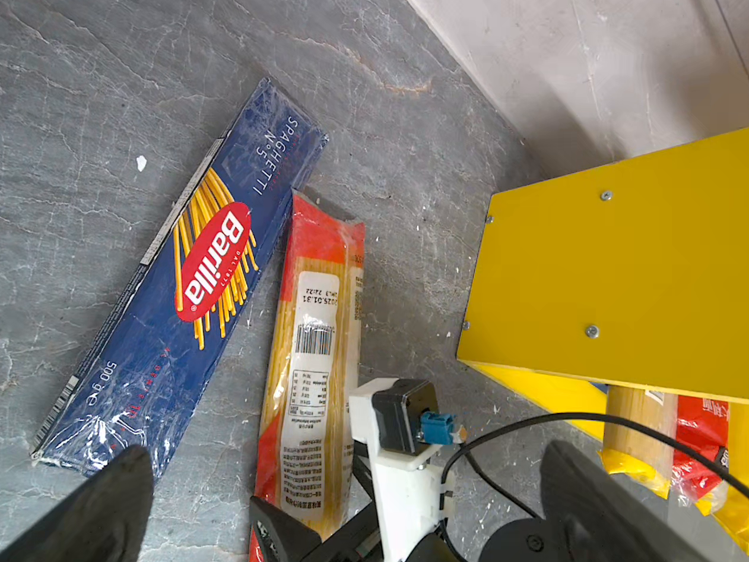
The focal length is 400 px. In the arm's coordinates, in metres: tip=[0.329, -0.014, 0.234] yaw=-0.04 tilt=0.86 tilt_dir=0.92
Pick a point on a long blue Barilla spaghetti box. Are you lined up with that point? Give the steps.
Long blue Barilla spaghetti box: pixel (186, 286)
Where the gripper would land if lowered vertically: (174, 385)
Error right in the image ≈ 0.001 m
Error up in the image ≈ 0.057 m
Image right, in the arm's axes = (cos(yaw), sin(yaw)) = (cos(-0.04), sin(-0.04)) = (0.999, -0.040)
Image up, in the arm's axes = (-sin(yaw), cos(yaw)) = (0.040, 0.999)
Move = error right × image right + error up × image up = 0.001 × (0.999, -0.040) + 0.057 × (0.040, 0.999) = (0.003, 0.057) m
Target = tip + move = (0.329, -0.014) + (0.003, 0.057) = (0.332, 0.043) m
Distance to move = √(0.003² + 0.057²) = 0.057 m
Lined up (within 0.02 m)? 0.057 ≥ 0.02, so no
